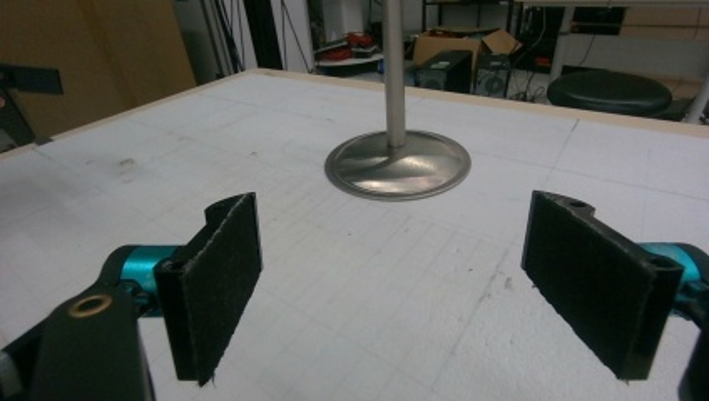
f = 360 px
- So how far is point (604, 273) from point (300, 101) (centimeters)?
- 53.7 cm
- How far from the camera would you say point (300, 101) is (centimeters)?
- Approximately 56.4 cm.
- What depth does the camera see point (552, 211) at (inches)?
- Around 3.5 in.
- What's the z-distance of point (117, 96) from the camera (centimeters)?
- The depth is 174.4 cm.
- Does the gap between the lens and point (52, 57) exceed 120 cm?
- yes
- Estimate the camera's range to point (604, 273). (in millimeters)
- It's about 72 mm away.
